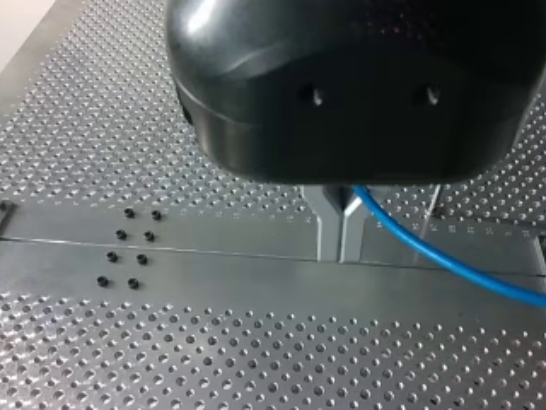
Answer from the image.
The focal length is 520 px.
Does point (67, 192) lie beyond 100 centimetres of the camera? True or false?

false

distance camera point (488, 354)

It's about 46.0 centimetres away.

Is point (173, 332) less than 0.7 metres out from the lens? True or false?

true

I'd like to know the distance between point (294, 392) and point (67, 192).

I'd say 34.9 centimetres.

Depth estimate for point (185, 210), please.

I'd say 58.6 centimetres.

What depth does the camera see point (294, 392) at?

Approximately 44.5 centimetres.

